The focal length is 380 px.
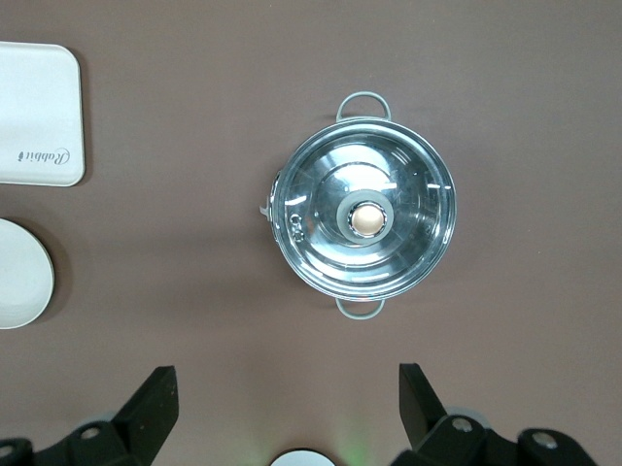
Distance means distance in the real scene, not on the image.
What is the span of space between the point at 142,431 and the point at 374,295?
0.422 meters

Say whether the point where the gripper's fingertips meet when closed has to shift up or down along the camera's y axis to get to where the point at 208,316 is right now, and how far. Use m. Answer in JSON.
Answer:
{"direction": "down", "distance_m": 0.085}

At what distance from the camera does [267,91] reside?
59.5cm

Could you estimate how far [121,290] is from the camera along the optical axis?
26.13 inches

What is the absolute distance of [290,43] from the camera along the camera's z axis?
580 mm

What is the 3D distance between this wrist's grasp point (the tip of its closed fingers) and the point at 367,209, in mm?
306

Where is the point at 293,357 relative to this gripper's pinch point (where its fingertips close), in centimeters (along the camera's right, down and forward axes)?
(-2.6, 16.2, 51.2)

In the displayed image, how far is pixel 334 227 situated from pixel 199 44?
35.7 cm

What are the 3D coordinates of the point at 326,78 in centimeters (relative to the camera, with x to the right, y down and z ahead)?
(2.0, -24.5, 58.8)

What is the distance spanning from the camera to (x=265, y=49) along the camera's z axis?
0.583 meters

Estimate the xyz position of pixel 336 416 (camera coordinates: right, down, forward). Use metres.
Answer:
(0.043, 0.339, 0.694)

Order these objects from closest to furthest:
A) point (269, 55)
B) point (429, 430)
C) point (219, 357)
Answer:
point (429, 430), point (269, 55), point (219, 357)

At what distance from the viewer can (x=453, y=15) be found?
1.854 feet

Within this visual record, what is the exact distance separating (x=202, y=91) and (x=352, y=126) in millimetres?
266

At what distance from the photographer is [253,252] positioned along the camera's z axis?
25.34 inches

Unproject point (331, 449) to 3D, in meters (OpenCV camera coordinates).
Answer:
(0.035, 0.408, 0.707)

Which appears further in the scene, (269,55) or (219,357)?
(219,357)

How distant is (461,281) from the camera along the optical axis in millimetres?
640

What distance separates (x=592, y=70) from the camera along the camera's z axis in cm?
57.2

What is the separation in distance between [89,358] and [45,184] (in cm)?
32.2

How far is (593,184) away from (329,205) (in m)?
0.430

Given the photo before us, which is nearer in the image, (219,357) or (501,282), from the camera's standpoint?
(501,282)

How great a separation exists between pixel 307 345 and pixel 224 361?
6.15 inches

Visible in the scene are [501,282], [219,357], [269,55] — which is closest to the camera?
[269,55]

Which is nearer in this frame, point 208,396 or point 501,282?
point 501,282

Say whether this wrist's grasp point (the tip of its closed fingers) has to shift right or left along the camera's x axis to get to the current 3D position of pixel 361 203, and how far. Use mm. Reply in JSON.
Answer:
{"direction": "right", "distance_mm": 67}

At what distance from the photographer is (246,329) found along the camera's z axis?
669mm
